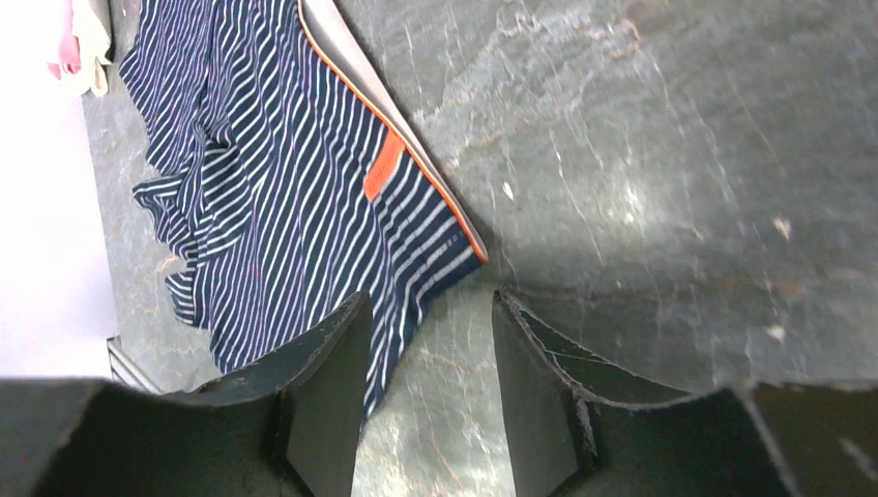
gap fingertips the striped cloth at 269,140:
146mm
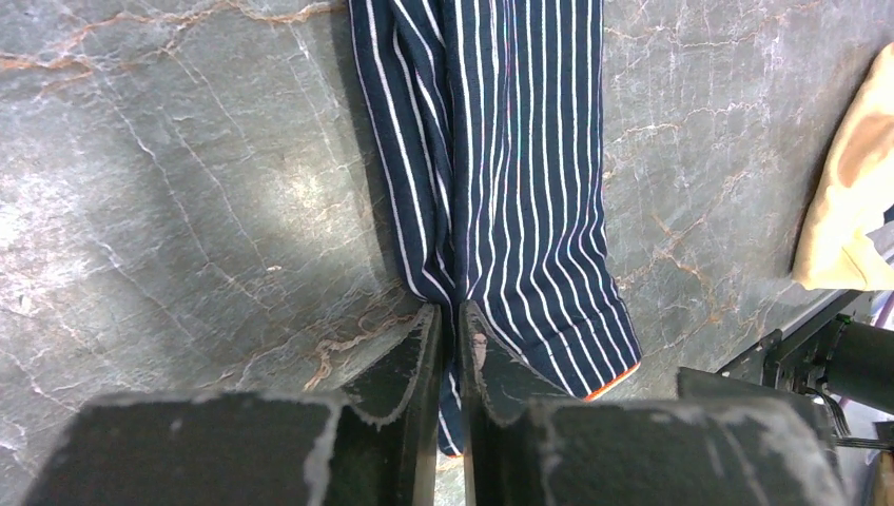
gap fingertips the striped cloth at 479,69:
75mm
